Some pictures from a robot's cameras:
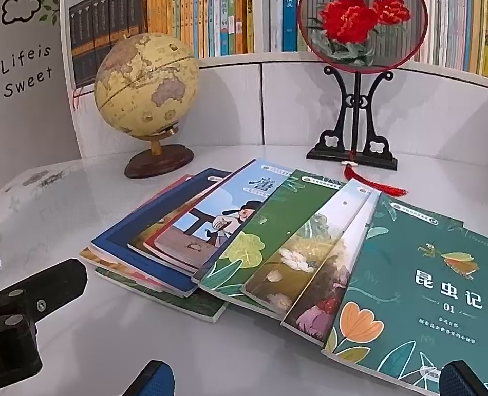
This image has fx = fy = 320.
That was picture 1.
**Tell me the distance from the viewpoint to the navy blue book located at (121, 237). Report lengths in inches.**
14.0 inches

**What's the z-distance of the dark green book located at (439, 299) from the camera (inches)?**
8.2 inches

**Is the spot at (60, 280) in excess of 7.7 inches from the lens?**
No

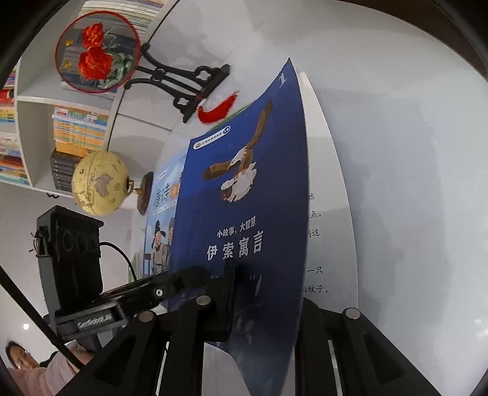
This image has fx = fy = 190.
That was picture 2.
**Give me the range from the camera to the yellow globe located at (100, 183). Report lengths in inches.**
14.8 inches

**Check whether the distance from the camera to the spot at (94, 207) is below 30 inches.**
Yes

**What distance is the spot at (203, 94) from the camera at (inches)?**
12.0 inches

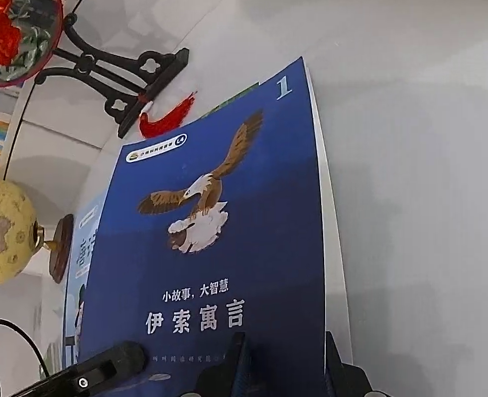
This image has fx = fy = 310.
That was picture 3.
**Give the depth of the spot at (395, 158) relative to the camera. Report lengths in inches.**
5.2 inches

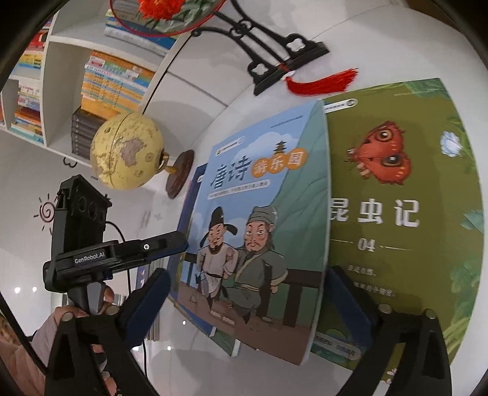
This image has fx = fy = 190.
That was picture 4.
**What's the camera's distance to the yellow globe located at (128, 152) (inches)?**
12.1 inches

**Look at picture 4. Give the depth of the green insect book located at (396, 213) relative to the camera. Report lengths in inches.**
3.4 inches

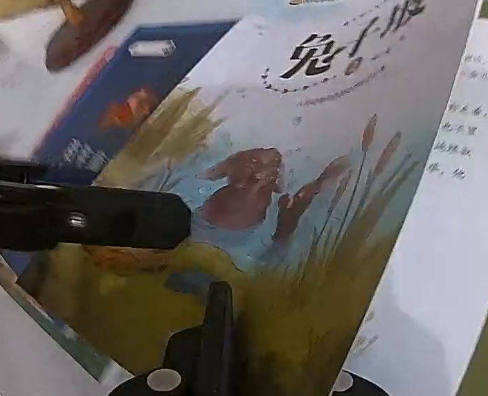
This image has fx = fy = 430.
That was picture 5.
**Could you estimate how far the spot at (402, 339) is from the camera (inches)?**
5.3 inches

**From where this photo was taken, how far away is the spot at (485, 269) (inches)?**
5.2 inches

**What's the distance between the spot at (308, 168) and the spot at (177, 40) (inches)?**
8.2 inches

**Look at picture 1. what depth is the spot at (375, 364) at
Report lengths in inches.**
6.4 inches

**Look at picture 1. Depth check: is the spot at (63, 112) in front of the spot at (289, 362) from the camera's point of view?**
No

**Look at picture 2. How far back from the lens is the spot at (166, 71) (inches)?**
9.8 inches

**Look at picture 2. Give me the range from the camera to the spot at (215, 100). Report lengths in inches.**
10.9 inches

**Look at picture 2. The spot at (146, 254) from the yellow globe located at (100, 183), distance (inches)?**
10.4 inches

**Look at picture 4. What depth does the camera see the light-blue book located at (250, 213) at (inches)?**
6.3 inches

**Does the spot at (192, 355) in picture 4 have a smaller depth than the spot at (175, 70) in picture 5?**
Yes

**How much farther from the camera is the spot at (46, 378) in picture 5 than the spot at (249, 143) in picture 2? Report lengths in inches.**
2.1 inches

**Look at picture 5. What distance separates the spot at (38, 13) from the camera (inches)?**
23.5 inches

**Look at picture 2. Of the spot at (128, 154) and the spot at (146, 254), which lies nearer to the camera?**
The spot at (146, 254)

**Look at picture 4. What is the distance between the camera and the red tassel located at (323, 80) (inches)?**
6.6 inches

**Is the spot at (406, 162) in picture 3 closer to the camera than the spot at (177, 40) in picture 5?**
Yes

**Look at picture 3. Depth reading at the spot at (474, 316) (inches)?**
3.3 inches

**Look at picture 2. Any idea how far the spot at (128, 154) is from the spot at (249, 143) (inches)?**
21.0 inches

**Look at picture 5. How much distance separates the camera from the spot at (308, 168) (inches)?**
5.7 inches

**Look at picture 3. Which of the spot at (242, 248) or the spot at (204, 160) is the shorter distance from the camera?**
The spot at (242, 248)

